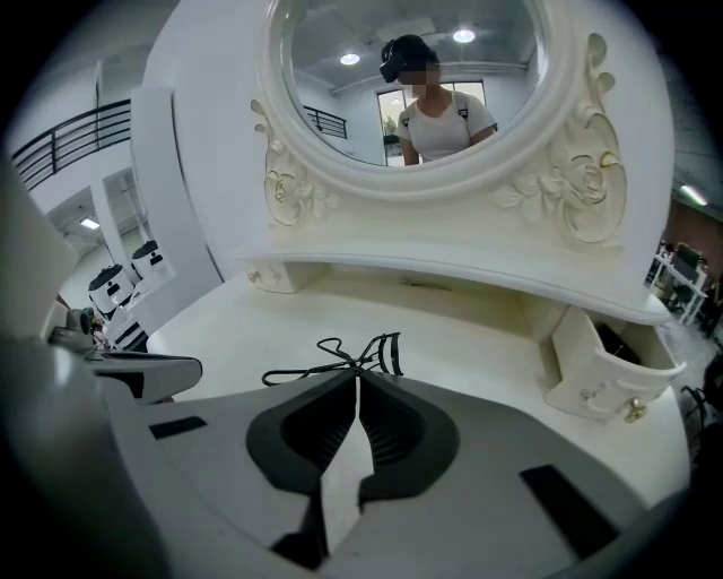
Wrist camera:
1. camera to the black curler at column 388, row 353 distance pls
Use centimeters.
18.2
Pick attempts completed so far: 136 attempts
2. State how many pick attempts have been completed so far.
136 attempts
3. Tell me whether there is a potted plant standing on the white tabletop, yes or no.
No
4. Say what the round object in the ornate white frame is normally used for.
Looking at your reflection
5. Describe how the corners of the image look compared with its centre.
Dark and heavily vignetted
